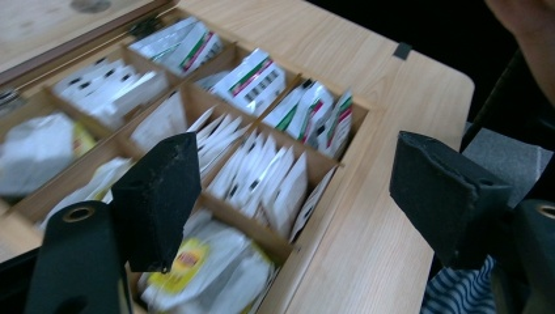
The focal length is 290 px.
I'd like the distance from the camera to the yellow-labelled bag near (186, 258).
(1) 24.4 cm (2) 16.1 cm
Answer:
2
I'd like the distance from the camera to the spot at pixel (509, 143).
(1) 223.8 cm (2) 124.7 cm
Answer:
2
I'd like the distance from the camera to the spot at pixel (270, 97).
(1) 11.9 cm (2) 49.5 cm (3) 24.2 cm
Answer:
3
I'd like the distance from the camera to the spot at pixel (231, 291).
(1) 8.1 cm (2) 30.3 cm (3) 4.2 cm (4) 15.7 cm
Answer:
4
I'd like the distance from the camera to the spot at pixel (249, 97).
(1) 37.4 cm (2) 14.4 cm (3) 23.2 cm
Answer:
3
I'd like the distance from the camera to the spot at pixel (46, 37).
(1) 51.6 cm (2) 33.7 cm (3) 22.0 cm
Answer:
2
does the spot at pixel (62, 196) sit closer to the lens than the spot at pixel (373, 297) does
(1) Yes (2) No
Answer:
1
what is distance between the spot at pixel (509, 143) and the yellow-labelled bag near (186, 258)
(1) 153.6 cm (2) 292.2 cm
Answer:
1
